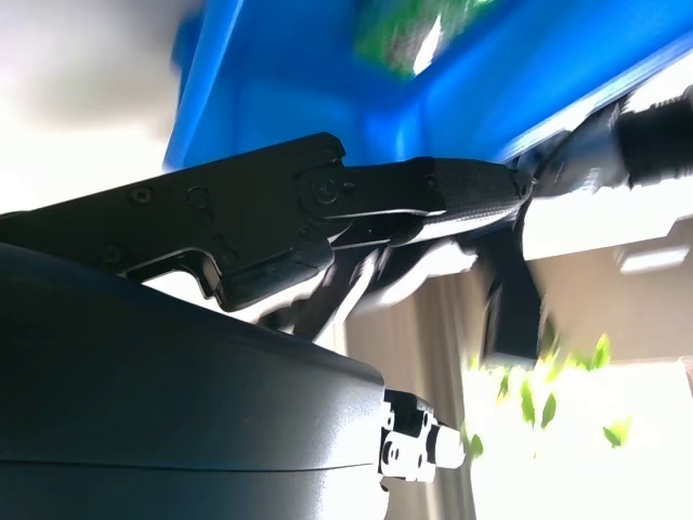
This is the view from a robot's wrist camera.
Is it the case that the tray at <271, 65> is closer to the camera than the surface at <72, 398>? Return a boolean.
false

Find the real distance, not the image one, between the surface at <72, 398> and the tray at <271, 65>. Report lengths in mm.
264

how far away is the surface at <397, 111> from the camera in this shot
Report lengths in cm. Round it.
33

